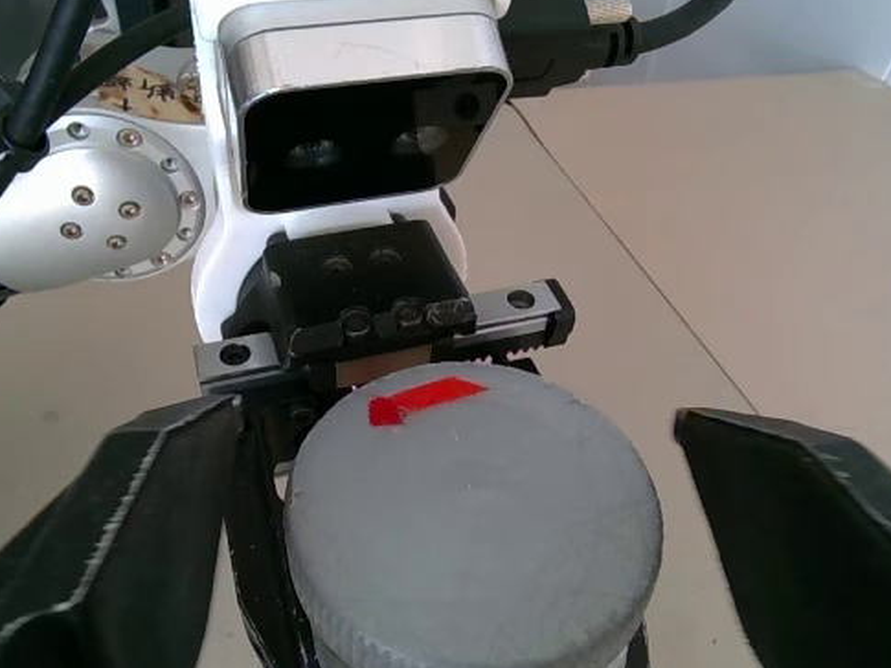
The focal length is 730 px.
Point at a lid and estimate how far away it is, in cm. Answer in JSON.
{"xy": [471, 509], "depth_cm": 9.1}
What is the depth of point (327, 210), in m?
0.143
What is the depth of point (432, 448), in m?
0.099
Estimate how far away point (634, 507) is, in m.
0.092
